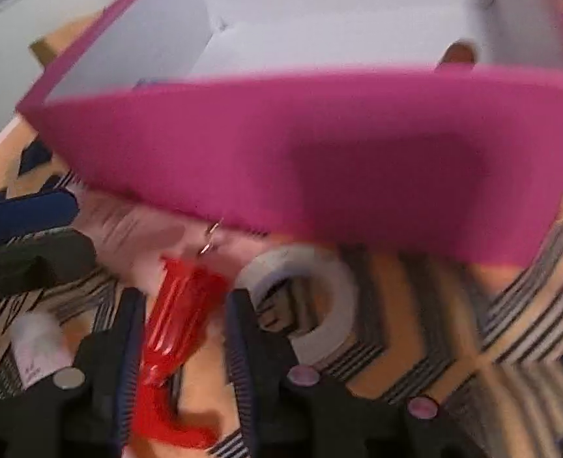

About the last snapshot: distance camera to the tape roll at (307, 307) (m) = 0.188
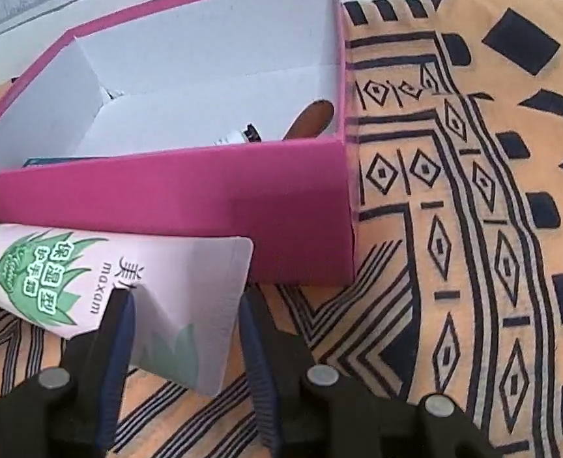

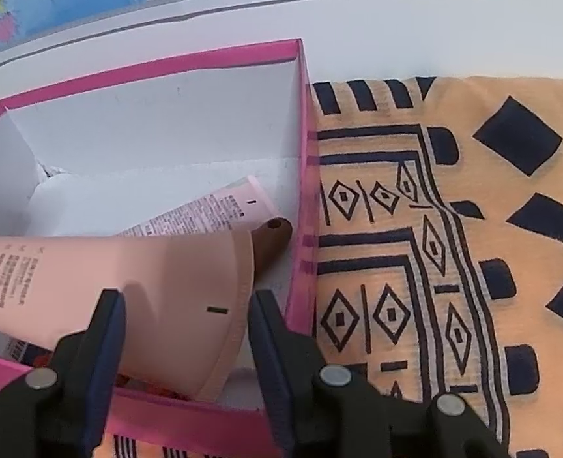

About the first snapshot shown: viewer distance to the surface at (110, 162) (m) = 0.212
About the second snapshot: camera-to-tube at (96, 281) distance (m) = 0.123
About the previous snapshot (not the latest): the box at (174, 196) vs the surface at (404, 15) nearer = box at (174, 196)
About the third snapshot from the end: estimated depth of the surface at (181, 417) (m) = 0.167
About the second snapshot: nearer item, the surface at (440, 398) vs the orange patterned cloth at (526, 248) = surface at (440, 398)
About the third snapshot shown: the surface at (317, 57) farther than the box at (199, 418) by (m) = 0.189
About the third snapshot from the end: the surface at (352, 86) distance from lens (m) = 0.117
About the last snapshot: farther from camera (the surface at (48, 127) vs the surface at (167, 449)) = surface at (48, 127)
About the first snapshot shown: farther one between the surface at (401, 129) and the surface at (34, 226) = surface at (34, 226)
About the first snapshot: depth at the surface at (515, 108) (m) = 0.101
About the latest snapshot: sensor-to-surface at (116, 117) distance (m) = 0.309
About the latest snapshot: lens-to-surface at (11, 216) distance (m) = 0.322
